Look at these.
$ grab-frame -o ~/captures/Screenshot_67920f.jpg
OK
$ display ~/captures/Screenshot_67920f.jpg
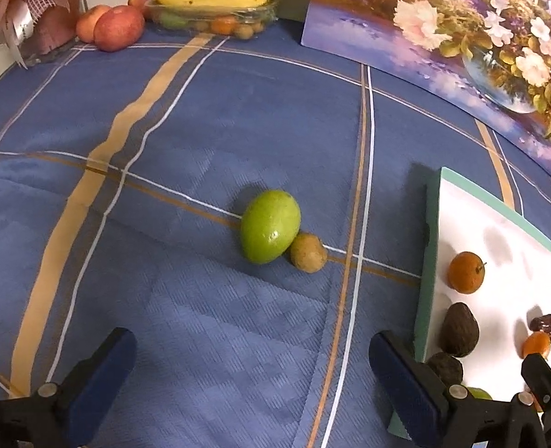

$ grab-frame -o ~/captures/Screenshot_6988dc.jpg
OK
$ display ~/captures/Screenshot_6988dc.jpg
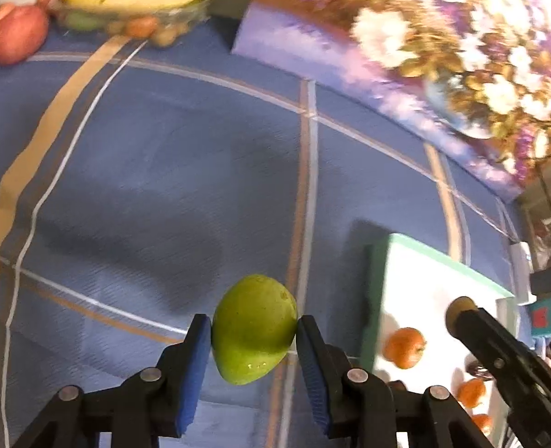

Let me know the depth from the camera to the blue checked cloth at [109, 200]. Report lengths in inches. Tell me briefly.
Approximately 6.5 inches.
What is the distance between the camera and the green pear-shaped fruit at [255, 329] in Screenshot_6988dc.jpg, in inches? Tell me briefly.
Around 4.3 inches.
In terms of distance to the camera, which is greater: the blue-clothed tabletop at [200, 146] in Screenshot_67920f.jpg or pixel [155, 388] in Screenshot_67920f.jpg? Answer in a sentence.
The more distant is the blue-clothed tabletop at [200, 146] in Screenshot_67920f.jpg.
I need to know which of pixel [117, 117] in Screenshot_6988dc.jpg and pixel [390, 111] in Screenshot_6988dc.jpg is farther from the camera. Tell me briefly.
It would be pixel [390, 111] in Screenshot_6988dc.jpg.
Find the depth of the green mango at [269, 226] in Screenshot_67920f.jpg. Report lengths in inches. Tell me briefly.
Approximately 6.8 inches.
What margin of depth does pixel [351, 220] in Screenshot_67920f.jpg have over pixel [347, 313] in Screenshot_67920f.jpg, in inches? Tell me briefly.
It's 1.3 inches deeper.
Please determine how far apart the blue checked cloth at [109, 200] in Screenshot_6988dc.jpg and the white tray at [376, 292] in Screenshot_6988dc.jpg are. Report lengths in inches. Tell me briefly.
approx 8.1 inches
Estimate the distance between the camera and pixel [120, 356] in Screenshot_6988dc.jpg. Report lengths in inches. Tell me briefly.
Maybe 5.3 inches.
